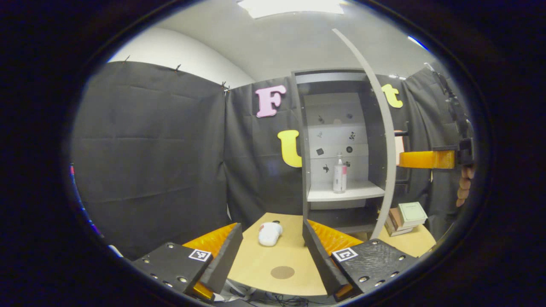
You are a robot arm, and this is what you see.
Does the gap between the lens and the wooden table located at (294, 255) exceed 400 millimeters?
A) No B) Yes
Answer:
B
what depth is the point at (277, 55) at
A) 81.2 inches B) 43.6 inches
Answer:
A
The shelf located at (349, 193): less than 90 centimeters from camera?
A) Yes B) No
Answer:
A
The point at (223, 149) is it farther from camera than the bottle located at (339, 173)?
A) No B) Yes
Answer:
B
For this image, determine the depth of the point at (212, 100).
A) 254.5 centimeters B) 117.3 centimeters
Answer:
B
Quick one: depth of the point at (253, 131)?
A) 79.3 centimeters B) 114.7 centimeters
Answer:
B
